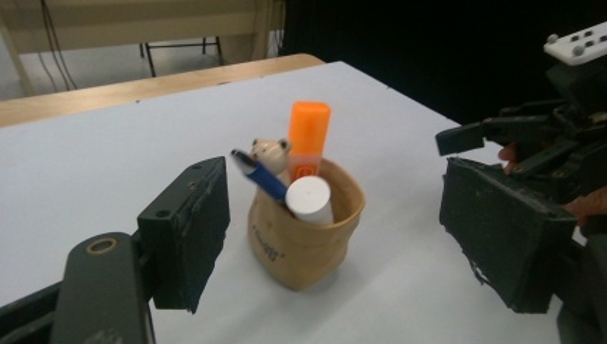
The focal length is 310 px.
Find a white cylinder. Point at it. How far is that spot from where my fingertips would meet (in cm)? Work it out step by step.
Where the fingertips would meet: pixel (331, 177), depth ~ 11.2 cm
White cylinder: pixel (308, 191), depth ~ 18.9 cm
Ahead = object depth - fingertip depth = 18.9 - 11.2 = 7.7 cm
Right of the fingertips ~ -0.7 cm
Down from the fingertips ~ 1.0 cm
Distance = sqrt(ahead**2 + right**2 + down**2) = sqrt(7.7**2 + (-0.7)**2 + 1.0**2) = 7.8 cm
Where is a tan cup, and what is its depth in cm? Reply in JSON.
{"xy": [299, 248], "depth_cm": 20.6}
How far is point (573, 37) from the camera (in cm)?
20.7
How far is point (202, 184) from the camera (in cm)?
8.0
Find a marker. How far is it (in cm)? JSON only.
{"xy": [255, 172], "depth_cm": 16.7}
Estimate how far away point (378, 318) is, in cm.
23.1
